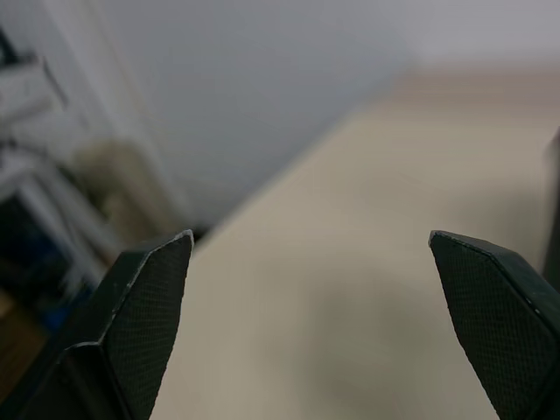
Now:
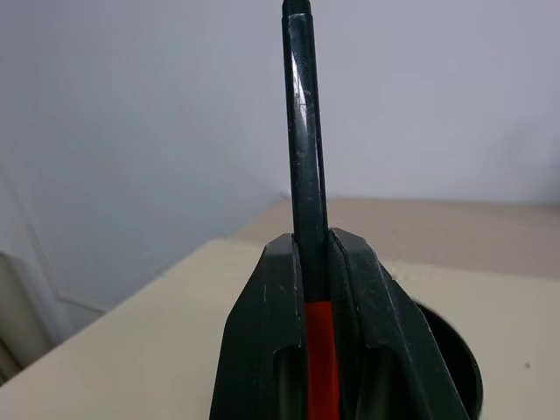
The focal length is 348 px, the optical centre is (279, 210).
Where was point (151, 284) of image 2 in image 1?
[306, 166]
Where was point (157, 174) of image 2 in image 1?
[272, 69]
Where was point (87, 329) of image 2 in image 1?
[264, 199]
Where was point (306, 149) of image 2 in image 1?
moved
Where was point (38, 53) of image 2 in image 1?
out of view
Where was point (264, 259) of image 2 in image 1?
on the gripper
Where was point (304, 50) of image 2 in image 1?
moved
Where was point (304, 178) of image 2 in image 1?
moved
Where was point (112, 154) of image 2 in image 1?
[226, 50]
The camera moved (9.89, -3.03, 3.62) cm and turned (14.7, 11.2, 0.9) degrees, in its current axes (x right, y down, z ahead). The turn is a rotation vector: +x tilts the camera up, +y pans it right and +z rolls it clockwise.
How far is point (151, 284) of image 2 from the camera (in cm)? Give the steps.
In image 1: (306, 166)
Lens distortion: small
Corrected for the turn = (306, 166) rotated by (-14.7, -11.2, -0.9) degrees = (237, 256)
Parallax in x = 237 − 151 = 86 px
Pixels from centre = 237 − 279 = -42 px
Depth = (focal length × move right − pixels from centre × move ahead) ÷ parallax = (348 × 9.89 − (-42) × 3.62) ÷ 86 = (3441.72 − (-152.04)) ÷ 86 = 3593.76 ÷ 86 = 41.8 cm
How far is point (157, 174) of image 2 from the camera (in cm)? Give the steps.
In image 1: (272, 69)
Lens distortion: small
Corrected for the turn = (272, 69) rotated by (-14.7, -11.2, -0.9) degrees = (204, 164)
Parallax in x = 204 − 157 = 47 px
Pixels from centre = 204 − 279 = -75 px
Depth = (focal length × move right − pixels from centre × move ahead) ÷ parallax = (348 × 9.89 − (-75) × 3.62) ÷ 47 = (3441.72 − (-271.5)) ÷ 47 = 3713.22 ÷ 47 = 79.0 cm
